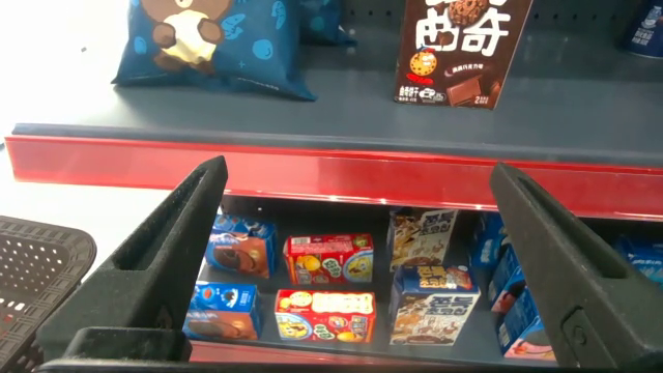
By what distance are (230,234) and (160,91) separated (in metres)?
0.31

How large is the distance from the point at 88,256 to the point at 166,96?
15.2 cm

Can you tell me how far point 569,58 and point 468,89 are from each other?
198 millimetres

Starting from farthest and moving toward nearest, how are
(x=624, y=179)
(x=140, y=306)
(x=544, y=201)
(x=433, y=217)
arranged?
(x=433, y=217), (x=624, y=179), (x=544, y=201), (x=140, y=306)

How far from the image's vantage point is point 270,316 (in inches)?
21.83

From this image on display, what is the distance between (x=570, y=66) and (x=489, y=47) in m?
0.18

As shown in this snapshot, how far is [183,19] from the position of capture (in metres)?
0.27

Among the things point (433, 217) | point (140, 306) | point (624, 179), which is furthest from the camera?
point (433, 217)

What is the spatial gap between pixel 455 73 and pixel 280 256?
452 millimetres

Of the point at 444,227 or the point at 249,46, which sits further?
the point at 444,227

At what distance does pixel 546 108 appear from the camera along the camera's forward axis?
0.30 m

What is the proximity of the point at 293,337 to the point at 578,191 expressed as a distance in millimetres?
425

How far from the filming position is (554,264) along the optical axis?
8.9cm

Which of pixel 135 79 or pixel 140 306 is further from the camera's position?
pixel 135 79

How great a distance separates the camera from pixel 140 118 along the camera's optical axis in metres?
0.28

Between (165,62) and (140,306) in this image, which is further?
(165,62)

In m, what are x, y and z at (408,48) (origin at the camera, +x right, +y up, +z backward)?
(0.062, 0.115, -0.271)

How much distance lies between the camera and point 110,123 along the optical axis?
0.915 ft

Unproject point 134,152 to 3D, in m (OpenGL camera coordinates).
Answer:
(-0.158, 0.032, -0.273)

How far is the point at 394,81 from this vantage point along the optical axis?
0.34 metres

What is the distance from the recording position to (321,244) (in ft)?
1.86

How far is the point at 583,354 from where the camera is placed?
7.8 centimetres

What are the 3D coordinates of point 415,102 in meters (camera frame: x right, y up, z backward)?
(0.076, 0.080, -0.302)
